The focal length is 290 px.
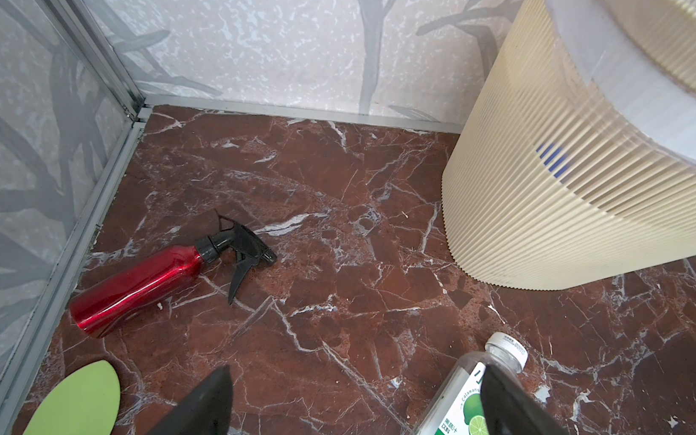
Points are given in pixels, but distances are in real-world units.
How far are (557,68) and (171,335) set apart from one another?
0.42 m

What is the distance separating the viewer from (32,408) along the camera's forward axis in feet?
0.92

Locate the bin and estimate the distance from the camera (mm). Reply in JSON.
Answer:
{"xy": [568, 188], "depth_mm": 202}

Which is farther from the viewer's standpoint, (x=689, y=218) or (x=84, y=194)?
(x=84, y=194)

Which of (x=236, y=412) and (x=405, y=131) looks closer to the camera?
(x=236, y=412)

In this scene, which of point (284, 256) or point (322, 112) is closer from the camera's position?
point (284, 256)

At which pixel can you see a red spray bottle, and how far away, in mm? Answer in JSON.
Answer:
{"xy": [144, 282], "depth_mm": 302}

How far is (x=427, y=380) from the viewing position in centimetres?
31.8

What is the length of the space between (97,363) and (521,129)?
0.45 metres

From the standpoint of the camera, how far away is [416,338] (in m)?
0.34

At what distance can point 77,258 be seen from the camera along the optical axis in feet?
1.24

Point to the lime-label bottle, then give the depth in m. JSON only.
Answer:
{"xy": [458, 422], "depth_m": 0.268}

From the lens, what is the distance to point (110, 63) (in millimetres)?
430

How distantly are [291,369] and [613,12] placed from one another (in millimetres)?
367

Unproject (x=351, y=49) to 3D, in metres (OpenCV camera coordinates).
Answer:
(0.006, -0.231, 0.424)

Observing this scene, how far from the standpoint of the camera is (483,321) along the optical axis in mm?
352

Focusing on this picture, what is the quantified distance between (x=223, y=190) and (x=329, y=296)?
204 millimetres

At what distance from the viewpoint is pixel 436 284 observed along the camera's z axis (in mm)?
368

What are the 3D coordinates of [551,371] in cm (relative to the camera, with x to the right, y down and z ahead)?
(24.5, 17.2, 33.3)

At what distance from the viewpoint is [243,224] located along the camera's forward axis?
1.260 ft
